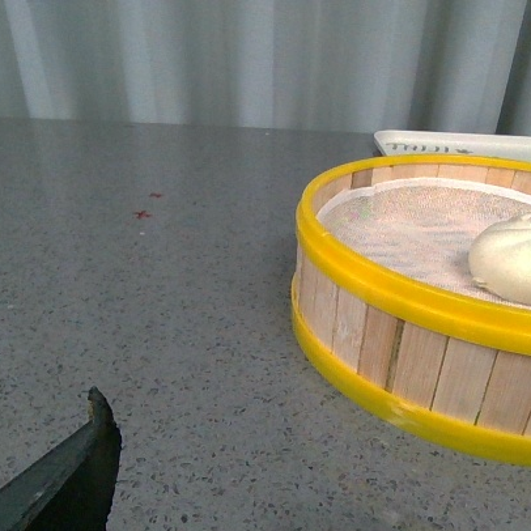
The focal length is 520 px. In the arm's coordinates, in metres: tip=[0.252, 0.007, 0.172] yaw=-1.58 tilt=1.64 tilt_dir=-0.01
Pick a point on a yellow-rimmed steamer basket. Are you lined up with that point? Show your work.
Yellow-rimmed steamer basket: at (444, 372)
Spot straight below the gripper: below the picture
Offset right in the picture: about 0.053 m
Offset up in the picture: about 0.088 m
Picture right, in the arm's axes = (cos(yaw), sin(yaw)) = (cos(-1.58), sin(-1.58)) = (-0.009, -1.000)
Picture up, in the arm's axes = (-sin(yaw), cos(yaw)) = (1.000, -0.009)
Move = offset right * picture right + offset up * picture up = 0.053 * (-0.009, -1.000) + 0.088 * (1.000, -0.009) = (0.088, -0.054) m
New position = tip + move = (0.252, 0.007) + (0.088, -0.054) = (0.340, -0.047) m
Length of the move = sqrt(0.088^2 + (-0.054)^2) = 0.103 m
Lined up (within 0.02 m)? 0.103 >= 0.02, so no
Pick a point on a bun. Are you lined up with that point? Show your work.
Bun: at (527, 260)
Spot straight below the gripper: below the picture
Offset right in the picture: about 0.109 m
Offset up in the picture: about 0.155 m
Picture right, in the arm's axes = (cos(yaw), sin(yaw)) = (cos(-1.58), sin(-1.58)) = (-0.009, -1.000)
Picture up, in the arm's axes = (-sin(yaw), cos(yaw)) = (1.000, -0.009)
Move = offset right * picture right + offset up * picture up = 0.109 * (-0.009, -1.000) + 0.155 * (1.000, -0.009) = (0.154, -0.110) m
New position = tip + move = (0.252, 0.007) + (0.154, -0.110) = (0.406, -0.103) m
Length of the move = sqrt(0.154^2 + (-0.110)^2) = 0.189 m
Lined up (within 0.02 m)? 0.189 >= 0.02, so no
